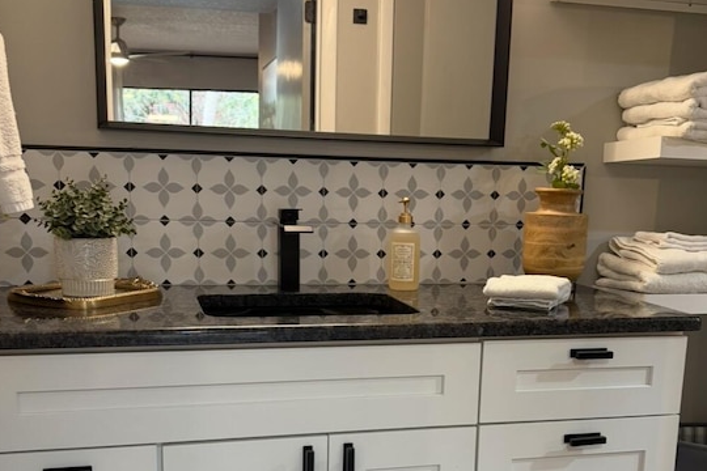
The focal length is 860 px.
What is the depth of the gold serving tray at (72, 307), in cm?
178.1
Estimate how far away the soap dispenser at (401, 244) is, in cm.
212.5
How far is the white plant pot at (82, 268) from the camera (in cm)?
178.5
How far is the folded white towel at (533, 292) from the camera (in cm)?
187.0
